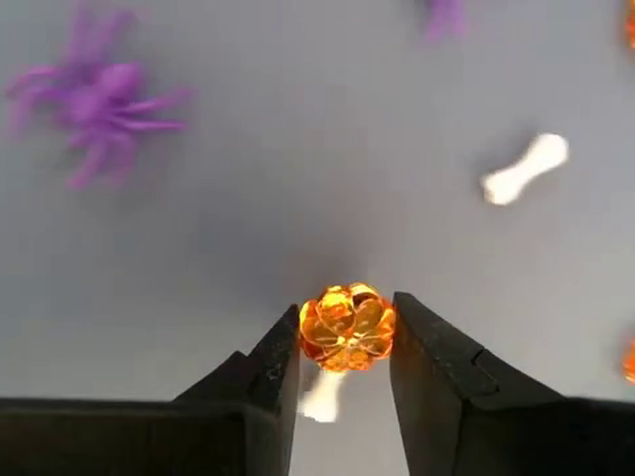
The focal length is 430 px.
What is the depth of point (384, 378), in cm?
8.5
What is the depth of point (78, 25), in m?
0.083
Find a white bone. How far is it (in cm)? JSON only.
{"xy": [320, 396], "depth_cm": 12.0}
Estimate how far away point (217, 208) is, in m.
0.101
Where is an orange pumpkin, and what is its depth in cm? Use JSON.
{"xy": [348, 328], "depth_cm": 9.7}
